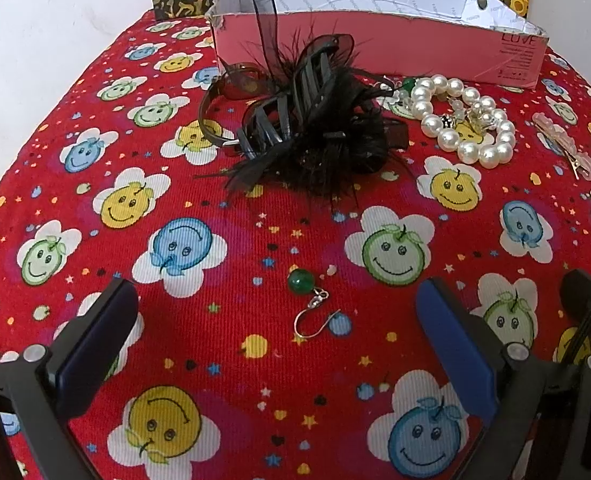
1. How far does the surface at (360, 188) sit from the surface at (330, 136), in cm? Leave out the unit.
3.4
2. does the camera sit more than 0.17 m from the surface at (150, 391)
No.
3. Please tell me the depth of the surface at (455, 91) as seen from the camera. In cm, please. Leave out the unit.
18.8
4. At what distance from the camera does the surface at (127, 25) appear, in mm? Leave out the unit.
352
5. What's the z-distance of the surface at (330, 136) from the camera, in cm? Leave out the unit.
12.7
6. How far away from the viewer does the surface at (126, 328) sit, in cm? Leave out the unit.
9.8
